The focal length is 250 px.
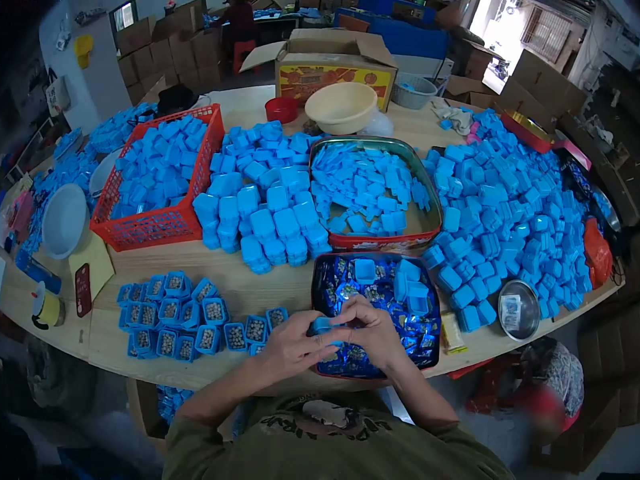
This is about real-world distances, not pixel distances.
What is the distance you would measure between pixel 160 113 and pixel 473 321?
1.390 m

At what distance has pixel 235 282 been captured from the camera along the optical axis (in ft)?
1.782

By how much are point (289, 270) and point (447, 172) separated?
0.526 metres

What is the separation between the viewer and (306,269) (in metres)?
0.557

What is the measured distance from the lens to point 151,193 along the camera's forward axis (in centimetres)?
61.5

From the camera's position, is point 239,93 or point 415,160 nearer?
point 415,160

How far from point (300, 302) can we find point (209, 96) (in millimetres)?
1024

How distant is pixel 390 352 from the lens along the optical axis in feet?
1.005

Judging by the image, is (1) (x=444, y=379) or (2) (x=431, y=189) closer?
(2) (x=431, y=189)

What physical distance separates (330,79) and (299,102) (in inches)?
6.04

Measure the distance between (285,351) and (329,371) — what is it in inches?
7.47

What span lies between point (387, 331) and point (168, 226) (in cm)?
55.3

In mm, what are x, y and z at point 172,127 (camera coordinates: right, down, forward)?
(-497, -372, 647)

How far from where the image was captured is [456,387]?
103.4cm

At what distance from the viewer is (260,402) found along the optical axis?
16.38 inches

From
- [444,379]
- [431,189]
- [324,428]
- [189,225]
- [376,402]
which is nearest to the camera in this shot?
[324,428]

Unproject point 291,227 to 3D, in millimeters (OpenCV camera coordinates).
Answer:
(-54, -23, 459)

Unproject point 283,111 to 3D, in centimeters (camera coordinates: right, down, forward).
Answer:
(-15.5, -50.5, 87.1)

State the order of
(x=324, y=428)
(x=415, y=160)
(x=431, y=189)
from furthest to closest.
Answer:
(x=415, y=160)
(x=431, y=189)
(x=324, y=428)

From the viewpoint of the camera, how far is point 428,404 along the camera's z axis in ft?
0.968

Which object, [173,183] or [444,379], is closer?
[173,183]

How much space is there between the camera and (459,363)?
0.438 metres

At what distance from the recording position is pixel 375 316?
32.6cm
